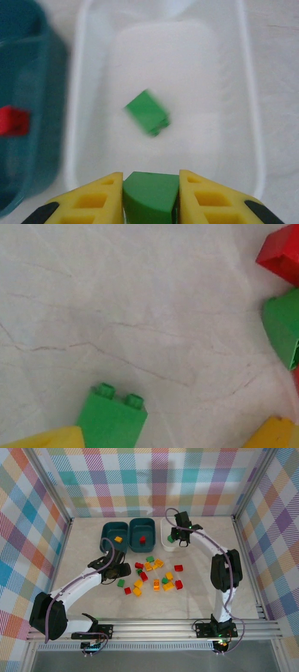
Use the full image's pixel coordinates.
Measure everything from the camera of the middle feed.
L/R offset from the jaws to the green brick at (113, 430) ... 0.035 m left.
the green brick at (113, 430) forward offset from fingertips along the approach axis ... 0.057 m.
